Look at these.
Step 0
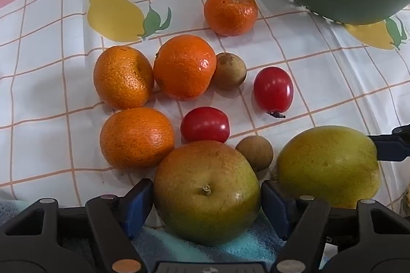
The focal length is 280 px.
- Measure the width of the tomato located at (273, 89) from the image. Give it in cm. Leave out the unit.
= 3
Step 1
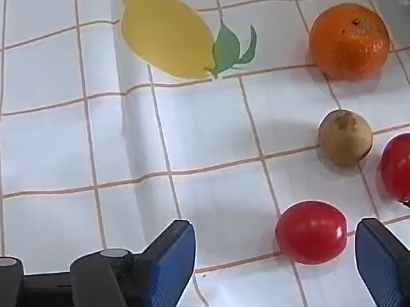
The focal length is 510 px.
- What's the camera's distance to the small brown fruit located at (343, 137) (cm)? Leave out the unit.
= 25
